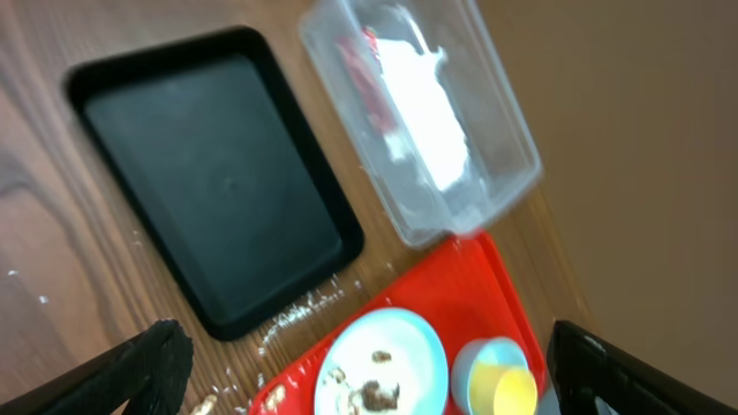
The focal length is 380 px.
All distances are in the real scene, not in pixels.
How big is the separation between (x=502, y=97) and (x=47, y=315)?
53.0 centimetres

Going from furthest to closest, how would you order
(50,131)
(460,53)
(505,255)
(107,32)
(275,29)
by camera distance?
(505,255), (460,53), (275,29), (107,32), (50,131)

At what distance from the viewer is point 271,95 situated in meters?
0.423

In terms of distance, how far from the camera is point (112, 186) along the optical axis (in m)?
0.339

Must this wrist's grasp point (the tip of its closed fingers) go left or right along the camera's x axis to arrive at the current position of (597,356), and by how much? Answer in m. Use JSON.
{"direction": "right", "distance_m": 0.047}

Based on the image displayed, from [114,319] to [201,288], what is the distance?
74mm

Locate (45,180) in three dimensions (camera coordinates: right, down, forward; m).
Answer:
(-0.276, -0.024, 0.315)

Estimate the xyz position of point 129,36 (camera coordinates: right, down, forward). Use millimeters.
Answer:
(-232, -167, 358)

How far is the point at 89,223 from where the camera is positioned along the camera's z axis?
0.327 m

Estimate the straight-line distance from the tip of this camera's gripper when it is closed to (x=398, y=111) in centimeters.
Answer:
32.5

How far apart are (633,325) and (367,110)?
1.938 feet

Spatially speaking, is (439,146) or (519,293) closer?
(439,146)

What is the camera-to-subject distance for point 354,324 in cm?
43.1

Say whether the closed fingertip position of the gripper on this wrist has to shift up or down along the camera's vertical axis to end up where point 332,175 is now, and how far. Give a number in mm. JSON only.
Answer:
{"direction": "up", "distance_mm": 70}

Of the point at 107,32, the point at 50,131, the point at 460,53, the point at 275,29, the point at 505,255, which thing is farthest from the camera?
the point at 505,255

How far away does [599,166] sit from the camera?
1.842 ft

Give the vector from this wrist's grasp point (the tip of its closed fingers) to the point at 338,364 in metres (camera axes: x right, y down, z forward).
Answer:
(-0.034, 0.143, 0.326)

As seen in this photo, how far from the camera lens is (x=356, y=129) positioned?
47.1 cm

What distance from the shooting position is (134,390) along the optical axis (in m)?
0.075

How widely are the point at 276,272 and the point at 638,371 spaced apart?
1.232ft

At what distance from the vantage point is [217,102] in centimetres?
39.4

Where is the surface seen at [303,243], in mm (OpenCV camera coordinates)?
(-75, 40, 427)

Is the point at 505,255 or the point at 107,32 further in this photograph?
the point at 505,255

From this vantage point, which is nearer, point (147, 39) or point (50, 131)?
point (50, 131)

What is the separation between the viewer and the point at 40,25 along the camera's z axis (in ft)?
1.065

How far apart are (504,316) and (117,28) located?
1.986ft

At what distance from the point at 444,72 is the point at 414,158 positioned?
0.208 metres
